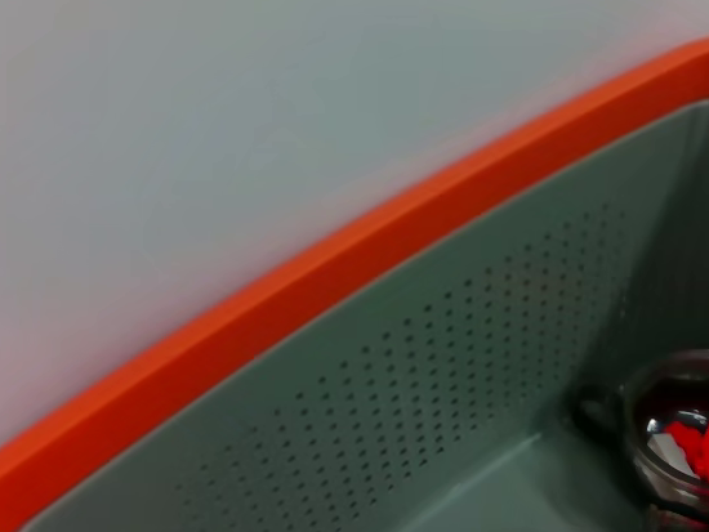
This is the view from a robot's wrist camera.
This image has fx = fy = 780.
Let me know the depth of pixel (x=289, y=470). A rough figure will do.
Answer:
~298mm
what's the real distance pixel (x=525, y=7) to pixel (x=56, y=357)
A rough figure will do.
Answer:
~186mm
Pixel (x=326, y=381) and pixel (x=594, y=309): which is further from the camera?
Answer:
pixel (x=594, y=309)
